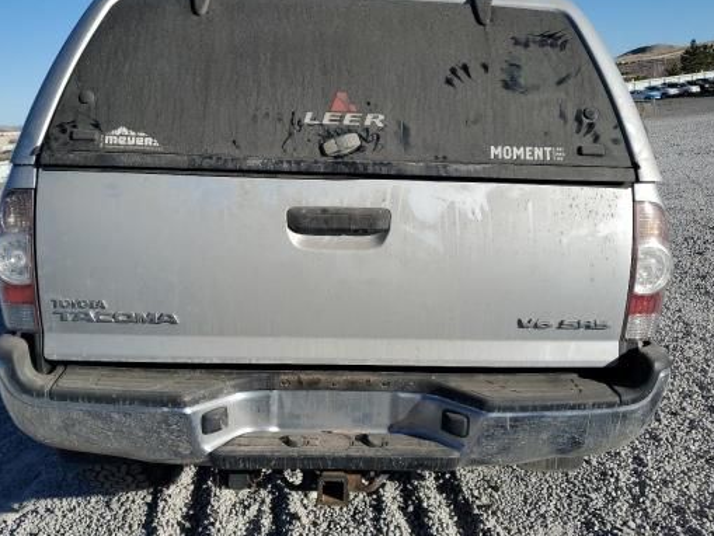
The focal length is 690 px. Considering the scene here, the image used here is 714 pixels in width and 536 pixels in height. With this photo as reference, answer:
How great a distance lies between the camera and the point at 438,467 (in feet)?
8.29

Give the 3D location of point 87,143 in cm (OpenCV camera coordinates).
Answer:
(-97, -45, 245)

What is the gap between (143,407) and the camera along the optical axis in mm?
2396

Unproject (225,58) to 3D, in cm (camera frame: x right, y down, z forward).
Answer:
(-51, -81, 264)

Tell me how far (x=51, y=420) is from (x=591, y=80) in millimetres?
2389

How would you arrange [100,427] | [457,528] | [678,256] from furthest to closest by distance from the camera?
1. [678,256]
2. [457,528]
3. [100,427]

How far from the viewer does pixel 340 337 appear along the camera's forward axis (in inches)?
101

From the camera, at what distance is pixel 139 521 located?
3093mm

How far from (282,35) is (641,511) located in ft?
8.52

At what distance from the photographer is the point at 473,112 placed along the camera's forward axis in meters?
2.62

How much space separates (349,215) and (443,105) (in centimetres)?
57

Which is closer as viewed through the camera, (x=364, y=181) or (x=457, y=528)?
(x=364, y=181)

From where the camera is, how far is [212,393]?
2443 millimetres

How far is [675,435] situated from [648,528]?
0.97 metres

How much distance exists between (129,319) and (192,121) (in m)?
0.76

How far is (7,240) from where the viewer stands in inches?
96.4

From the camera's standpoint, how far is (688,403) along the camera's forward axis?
14.0ft

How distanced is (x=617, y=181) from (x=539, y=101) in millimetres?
419

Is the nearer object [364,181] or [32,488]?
[364,181]

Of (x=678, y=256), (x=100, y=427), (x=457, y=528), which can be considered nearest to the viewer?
(x=100, y=427)

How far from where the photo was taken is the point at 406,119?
2.59m

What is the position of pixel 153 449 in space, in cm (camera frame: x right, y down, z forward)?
(-73, 65, 248)
